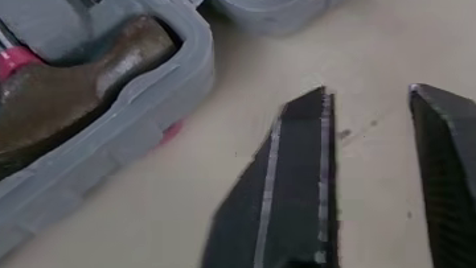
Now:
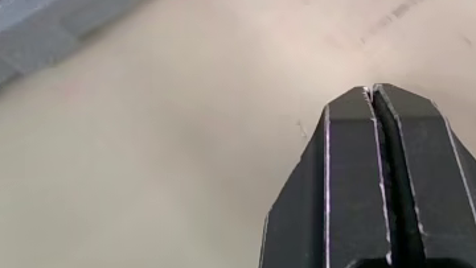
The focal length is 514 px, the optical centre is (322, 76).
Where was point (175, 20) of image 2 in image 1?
[239, 108]
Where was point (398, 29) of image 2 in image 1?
hidden
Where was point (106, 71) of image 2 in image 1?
[190, 155]
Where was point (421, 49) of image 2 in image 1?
hidden
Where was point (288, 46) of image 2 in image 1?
hidden
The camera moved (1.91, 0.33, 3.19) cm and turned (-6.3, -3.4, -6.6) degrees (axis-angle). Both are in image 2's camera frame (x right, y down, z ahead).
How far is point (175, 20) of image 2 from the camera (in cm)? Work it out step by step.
Match in image 1: (239, 108)
Lens distortion: small
Corrected for the turn = (239, 108) rotated by (6.3, 3.4, 6.6) degrees = (270, 44)
Parallax in x = 270 - 175 = 95 px
Pixels from centre = 270 - 322 = -52 px
Depth = (focal length × move right - pixels from centre × move ahead) / parallax = (514 × 1.91 - (-52) × 3.19) / 95 = (981.74 - (-165.88)) / 95 = 1147.62 / 95 = 12.1 cm
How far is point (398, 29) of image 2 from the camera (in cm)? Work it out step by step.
Match in image 1: hidden, so can't triangulate
Depth by eye ≈ 11.7 cm
